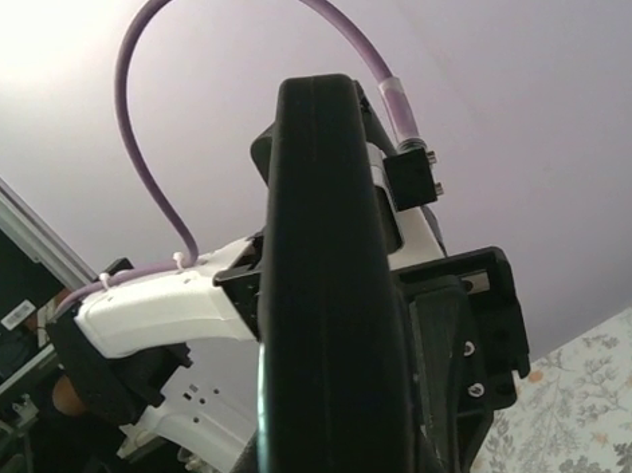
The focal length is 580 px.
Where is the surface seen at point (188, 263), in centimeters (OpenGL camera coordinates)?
(-9.4, -2.0, -42.9)

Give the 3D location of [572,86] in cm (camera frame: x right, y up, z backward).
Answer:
(30.4, 17.8, -67.2)

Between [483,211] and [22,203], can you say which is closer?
[483,211]

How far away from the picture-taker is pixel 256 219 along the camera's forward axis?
2.570 ft

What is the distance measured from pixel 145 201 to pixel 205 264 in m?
0.429

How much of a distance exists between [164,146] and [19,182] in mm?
227

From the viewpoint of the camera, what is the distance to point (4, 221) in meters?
0.829

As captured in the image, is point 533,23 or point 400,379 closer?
point 400,379

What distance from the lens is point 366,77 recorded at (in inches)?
27.22

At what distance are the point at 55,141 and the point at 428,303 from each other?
703 mm

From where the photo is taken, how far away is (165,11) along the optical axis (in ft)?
2.282

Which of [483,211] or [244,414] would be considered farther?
[483,211]

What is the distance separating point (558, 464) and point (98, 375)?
1.533 feet

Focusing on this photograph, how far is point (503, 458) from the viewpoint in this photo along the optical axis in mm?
653

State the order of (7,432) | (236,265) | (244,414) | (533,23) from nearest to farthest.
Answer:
(236,265), (244,414), (533,23), (7,432)

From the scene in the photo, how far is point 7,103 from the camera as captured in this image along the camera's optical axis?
0.770m

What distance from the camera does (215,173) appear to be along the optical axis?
0.769 meters

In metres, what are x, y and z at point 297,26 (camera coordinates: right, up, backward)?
(-0.022, 0.249, -0.682)

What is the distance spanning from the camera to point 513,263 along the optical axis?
2.519ft

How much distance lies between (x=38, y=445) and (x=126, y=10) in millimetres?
3448

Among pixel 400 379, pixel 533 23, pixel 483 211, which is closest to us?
pixel 400 379

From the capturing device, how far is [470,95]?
0.691 meters

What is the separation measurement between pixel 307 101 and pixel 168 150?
2.337ft
